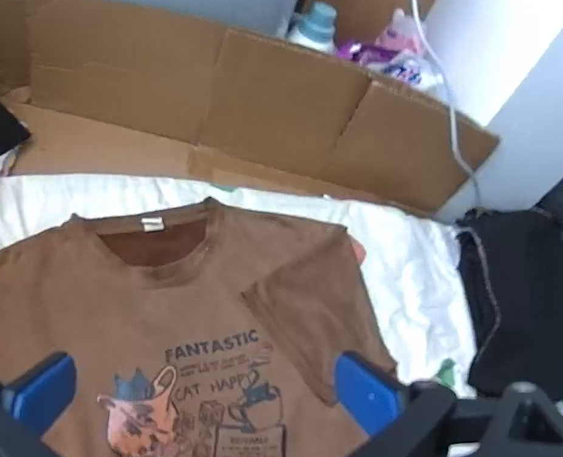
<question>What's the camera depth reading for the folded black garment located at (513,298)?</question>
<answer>61.0cm</answer>
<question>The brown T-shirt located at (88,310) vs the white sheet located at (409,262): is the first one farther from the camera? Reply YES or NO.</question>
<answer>NO</answer>
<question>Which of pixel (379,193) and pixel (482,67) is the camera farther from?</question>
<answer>pixel (379,193)</answer>
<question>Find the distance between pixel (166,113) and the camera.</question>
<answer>67.7cm</answer>
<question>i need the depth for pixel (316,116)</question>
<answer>66.5cm</answer>
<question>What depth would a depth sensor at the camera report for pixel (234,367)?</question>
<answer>51.6cm</answer>
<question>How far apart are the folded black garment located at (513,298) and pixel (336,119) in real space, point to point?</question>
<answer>37.8cm</answer>
